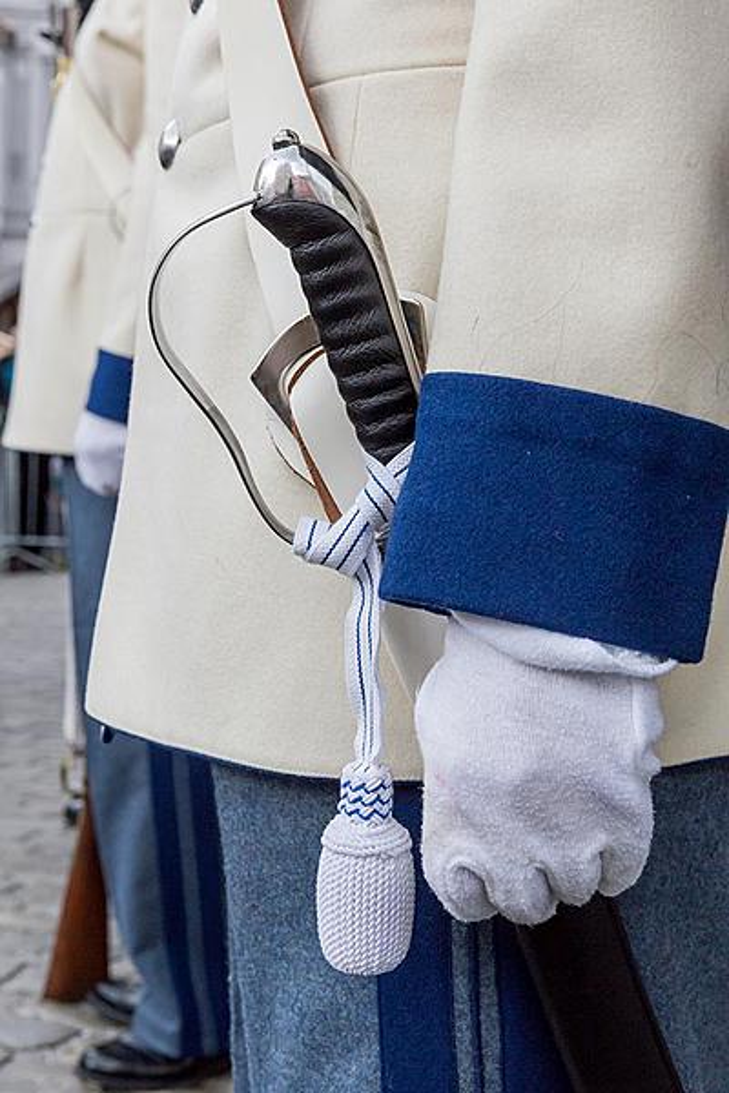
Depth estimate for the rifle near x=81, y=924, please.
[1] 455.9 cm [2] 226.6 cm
[1]
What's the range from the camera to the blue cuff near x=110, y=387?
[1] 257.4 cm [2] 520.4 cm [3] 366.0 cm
[3]
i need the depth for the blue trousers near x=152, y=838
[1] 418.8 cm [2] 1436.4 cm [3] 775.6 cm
[1]
